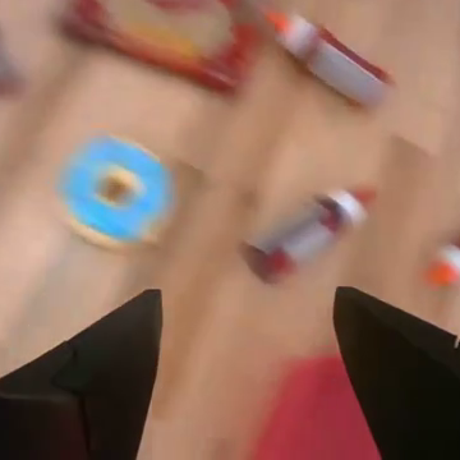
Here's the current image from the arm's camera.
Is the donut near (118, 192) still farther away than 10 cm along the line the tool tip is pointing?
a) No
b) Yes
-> b)
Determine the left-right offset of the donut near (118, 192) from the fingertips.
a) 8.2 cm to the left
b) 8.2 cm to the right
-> a)
